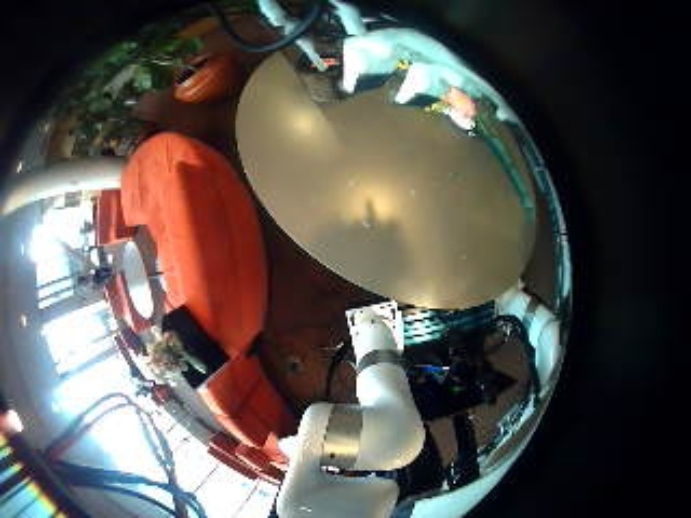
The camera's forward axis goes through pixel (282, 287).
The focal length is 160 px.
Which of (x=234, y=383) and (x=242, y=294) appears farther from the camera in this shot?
(x=234, y=383)

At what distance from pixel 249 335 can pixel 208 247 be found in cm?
63.3

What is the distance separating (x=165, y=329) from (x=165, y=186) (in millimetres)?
741

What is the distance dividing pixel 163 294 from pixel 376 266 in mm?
1899

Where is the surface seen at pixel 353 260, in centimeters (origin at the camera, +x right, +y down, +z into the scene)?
(13.6, -5.2, 29.2)

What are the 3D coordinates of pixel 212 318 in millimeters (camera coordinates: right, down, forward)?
(-323, 147, 712)

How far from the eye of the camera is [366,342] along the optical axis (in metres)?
0.309

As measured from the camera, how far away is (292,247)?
3.545 feet

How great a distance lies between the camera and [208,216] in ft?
2.183

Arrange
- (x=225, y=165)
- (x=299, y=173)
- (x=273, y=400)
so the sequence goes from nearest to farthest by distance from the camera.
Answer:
(x=299, y=173), (x=225, y=165), (x=273, y=400)

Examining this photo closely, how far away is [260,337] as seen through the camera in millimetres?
1436

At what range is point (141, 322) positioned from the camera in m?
2.060

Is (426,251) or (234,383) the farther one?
(234,383)

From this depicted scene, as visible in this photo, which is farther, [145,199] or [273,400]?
[273,400]

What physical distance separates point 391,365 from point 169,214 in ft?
3.109

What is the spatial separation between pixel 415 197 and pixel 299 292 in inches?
38.26

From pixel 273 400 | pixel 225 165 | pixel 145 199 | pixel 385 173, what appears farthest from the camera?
pixel 273 400

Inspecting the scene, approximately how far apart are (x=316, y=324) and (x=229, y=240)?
837 millimetres

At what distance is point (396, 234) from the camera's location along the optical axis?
24.6 cm

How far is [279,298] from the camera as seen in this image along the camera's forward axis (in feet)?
4.047

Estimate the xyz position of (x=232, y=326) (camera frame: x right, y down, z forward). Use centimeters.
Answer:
(-26.8, 21.6, 83.6)

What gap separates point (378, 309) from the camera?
13.69 inches

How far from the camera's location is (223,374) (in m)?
1.109
